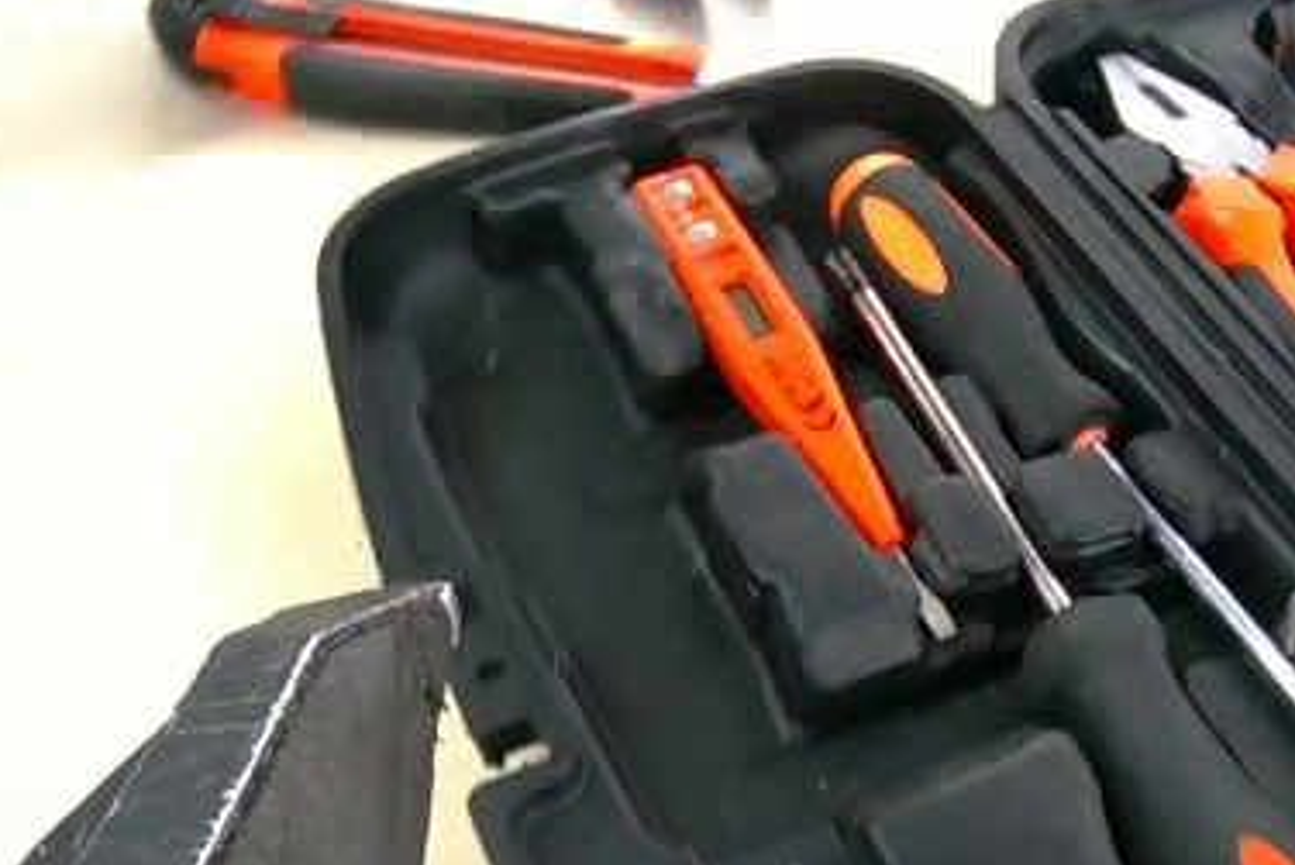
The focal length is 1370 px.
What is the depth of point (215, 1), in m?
0.33
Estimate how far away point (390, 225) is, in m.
0.27
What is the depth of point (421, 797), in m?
0.09
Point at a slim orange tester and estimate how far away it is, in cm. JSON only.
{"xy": [752, 336], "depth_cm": 25.4}
